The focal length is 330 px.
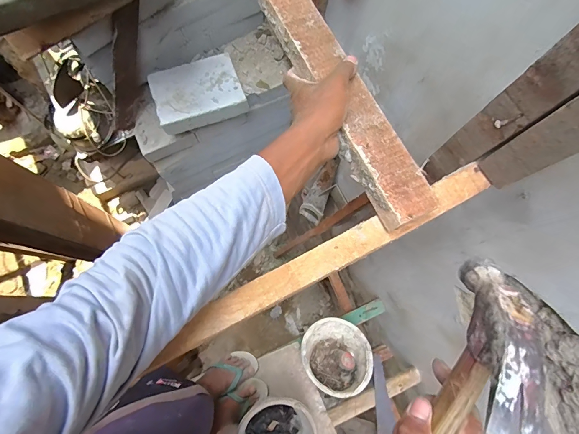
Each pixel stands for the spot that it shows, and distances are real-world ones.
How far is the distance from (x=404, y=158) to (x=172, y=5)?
0.937 metres

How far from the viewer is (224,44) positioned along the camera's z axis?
1.203 meters

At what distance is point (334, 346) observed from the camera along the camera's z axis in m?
1.274

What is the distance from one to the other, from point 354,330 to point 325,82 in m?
1.020

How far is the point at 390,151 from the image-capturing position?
1.281 ft

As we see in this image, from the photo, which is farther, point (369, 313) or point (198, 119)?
point (369, 313)

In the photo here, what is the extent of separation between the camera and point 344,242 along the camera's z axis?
0.394m

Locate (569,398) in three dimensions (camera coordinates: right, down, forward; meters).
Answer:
(0.500, 0.326, 0.634)

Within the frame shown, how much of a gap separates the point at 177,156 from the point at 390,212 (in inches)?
42.34

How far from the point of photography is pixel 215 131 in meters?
1.255

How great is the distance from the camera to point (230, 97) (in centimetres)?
106.4

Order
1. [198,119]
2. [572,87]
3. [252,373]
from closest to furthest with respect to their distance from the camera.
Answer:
[572,87] → [198,119] → [252,373]

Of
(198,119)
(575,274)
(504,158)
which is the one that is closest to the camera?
(504,158)

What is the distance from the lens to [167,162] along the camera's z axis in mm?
1269

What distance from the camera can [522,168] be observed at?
37.0cm

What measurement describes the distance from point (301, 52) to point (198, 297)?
329 mm

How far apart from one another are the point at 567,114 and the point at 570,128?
1.2cm

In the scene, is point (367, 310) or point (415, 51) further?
point (367, 310)

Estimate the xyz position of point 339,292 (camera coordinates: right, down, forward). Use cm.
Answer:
(19.8, 30.7, 137.5)

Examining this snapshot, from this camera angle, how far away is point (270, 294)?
0.371m

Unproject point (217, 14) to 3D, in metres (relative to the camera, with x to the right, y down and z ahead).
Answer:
(-0.240, -0.669, 1.086)

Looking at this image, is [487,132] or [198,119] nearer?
[487,132]

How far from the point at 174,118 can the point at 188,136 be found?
168 millimetres
